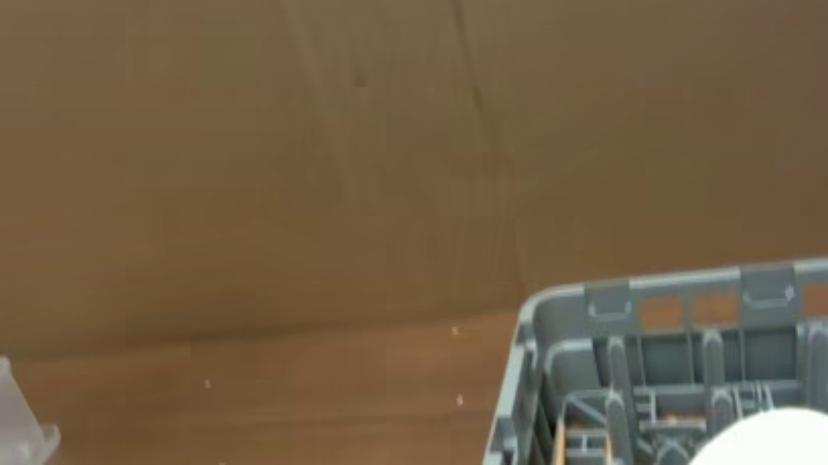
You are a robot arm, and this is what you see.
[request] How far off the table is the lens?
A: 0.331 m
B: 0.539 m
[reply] A: 0.331 m
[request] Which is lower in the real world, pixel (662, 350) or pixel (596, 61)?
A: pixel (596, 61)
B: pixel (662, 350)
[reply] B: pixel (662, 350)
